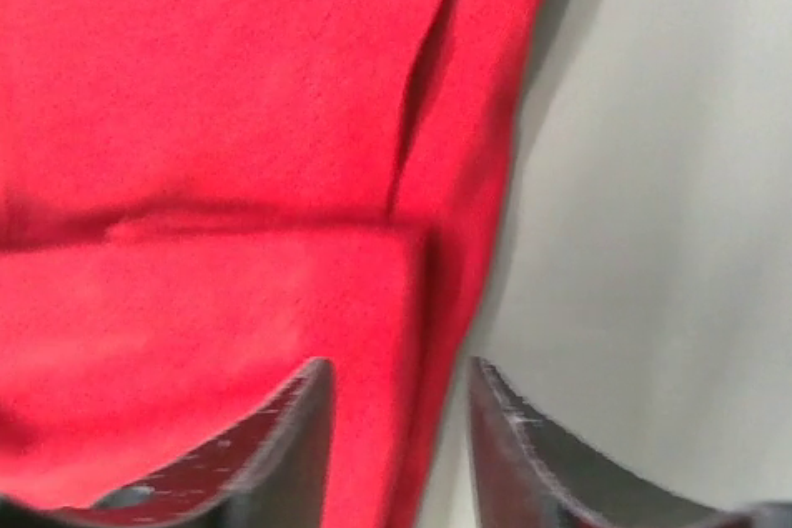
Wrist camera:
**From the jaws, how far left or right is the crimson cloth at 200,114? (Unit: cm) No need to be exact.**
Left 6 centimetres.

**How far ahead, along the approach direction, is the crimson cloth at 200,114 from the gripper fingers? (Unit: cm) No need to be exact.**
7 centimetres.

